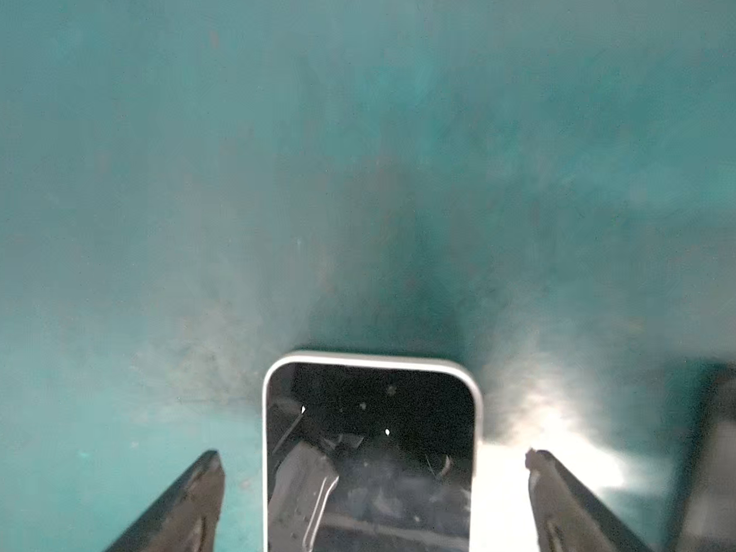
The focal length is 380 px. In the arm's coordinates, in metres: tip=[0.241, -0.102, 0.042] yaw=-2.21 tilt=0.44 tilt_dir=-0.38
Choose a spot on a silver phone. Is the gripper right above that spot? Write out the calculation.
Silver phone: at (370, 423)
Going straight down, the gripper lands at: (380, 419)
Offset right in the picture ≈ -0.004 m
Offset up in the picture ≈ -0.002 m
Picture right, in the arm's axes = (cos(yaw), sin(yaw)) = (cos(-2.21), sin(-2.21)) = (-0.597, -0.803)
Picture up, in the arm's axes = (-sin(yaw), cos(yaw)) = (0.803, -0.597)
Move = offset right × picture right + offset up × picture up = -0.004 × (-0.597, -0.803) + (-0.002) × (0.803, -0.597) = (0.001, 0.004) m
Goal = tip + move = (0.241, -0.102) + (0.001, 0.004) = (0.242, -0.098) m
Length of the move = √(0.001² + 0.004²) = 0.004 m
Lined up (within 0.02 m)? 0.004 < 0.02, so yes
